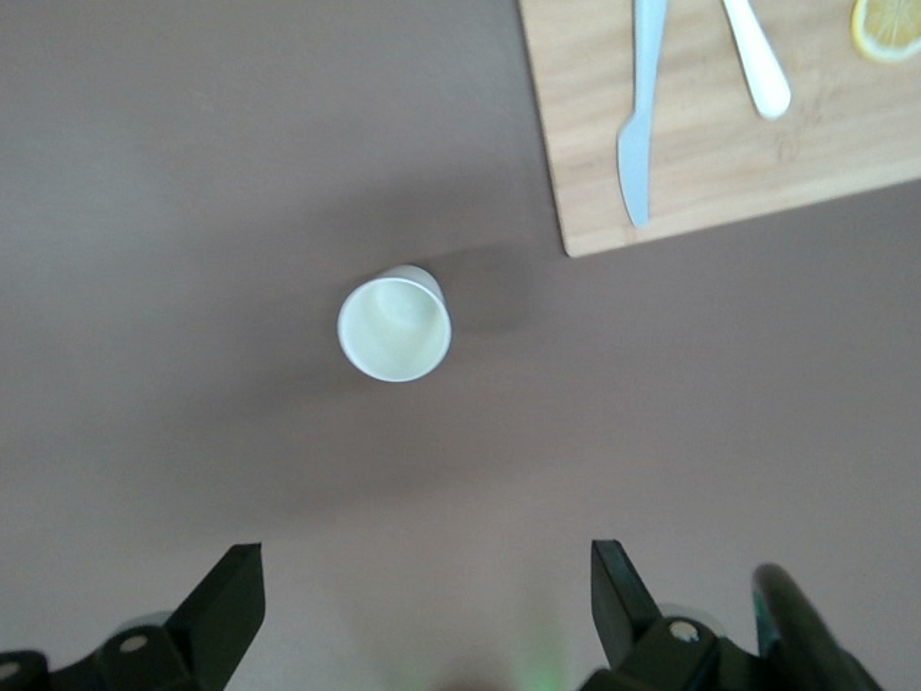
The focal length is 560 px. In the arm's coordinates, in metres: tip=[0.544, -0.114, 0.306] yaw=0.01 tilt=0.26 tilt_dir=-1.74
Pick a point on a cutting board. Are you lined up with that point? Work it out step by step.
Cutting board: pixel (720, 130)
Going straight down, the gripper lands at: (463, 281)
Gap right in the picture ≈ 0.187 m
Gap up in the picture ≈ 0.114 m
Picture right, in the arm's axes = (cos(yaw), sin(yaw)) = (cos(0.01), sin(0.01)) = (1.000, 0.010)
Picture up, in the arm's axes = (-sin(yaw), cos(yaw)) = (-0.010, 1.000)
Move = gap right × picture right + gap up × picture up = 0.187 × (1.000, 0.010) + 0.114 × (-0.010, 1.000) = (0.186, 0.116) m
New position = tip + move = (0.544, -0.114) + (0.186, 0.116) = (0.730, 0.002) m
Distance to move = √(0.186² + 0.116²) = 0.219 m
Lined up (within 0.02 m)? 0.219 ≥ 0.02, so no
